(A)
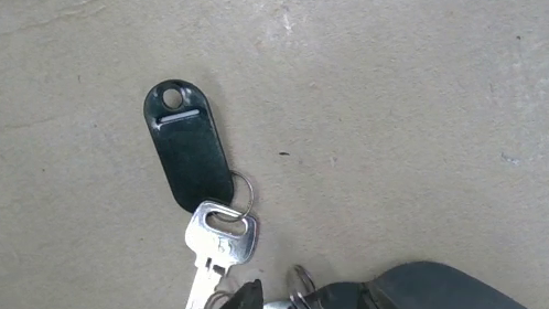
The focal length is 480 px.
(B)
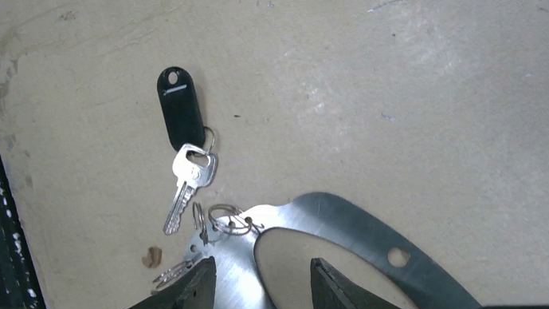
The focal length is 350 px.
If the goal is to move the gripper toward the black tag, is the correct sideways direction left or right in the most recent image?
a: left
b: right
a

